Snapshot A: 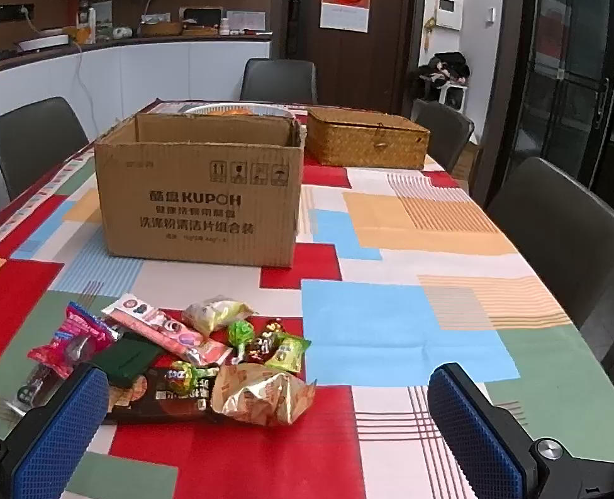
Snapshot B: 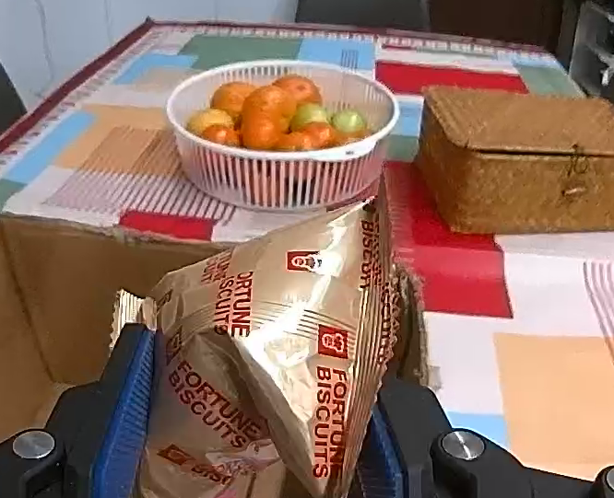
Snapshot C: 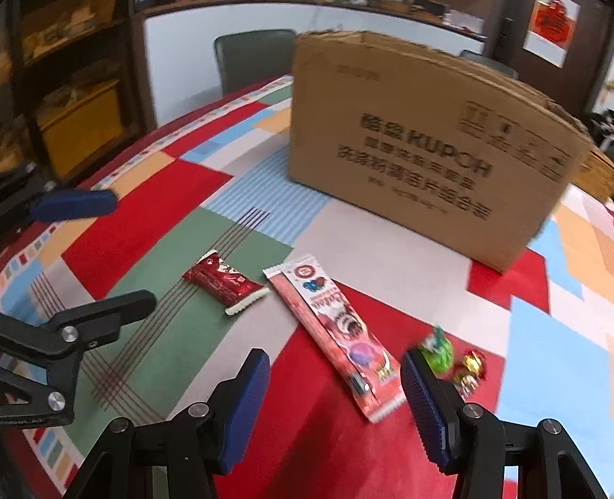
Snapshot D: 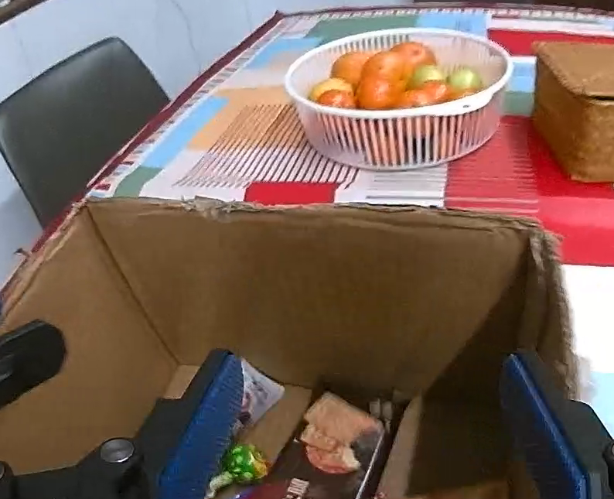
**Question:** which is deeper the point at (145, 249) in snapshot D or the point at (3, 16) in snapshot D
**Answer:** the point at (3, 16) in snapshot D

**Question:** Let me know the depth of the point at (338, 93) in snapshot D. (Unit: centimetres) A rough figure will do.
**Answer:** 46 centimeters

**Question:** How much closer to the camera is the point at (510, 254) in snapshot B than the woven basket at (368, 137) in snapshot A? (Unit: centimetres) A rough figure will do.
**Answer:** 26 centimeters

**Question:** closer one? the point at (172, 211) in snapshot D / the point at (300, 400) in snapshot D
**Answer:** the point at (172, 211) in snapshot D

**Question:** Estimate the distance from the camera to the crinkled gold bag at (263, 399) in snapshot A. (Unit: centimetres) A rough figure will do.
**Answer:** 26 centimeters

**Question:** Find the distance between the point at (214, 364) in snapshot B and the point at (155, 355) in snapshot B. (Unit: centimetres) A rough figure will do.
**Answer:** 2 centimeters

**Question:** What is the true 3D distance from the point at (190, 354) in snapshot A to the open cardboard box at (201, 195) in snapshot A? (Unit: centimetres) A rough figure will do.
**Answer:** 17 centimeters

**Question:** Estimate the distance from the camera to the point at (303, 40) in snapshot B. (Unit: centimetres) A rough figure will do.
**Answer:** 104 centimeters

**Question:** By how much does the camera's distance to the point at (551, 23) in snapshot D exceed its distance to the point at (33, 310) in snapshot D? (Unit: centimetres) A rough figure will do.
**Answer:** 57 centimeters

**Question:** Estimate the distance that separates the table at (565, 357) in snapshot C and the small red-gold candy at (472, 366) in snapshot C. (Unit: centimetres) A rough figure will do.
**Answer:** 12 centimeters

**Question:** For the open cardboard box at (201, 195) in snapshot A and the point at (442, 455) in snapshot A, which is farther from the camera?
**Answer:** the open cardboard box at (201, 195) in snapshot A

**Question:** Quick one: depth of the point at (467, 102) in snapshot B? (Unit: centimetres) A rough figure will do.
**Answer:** 58 centimeters

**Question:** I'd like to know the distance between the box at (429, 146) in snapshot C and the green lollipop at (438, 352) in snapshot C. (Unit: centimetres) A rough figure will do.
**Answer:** 14 centimeters

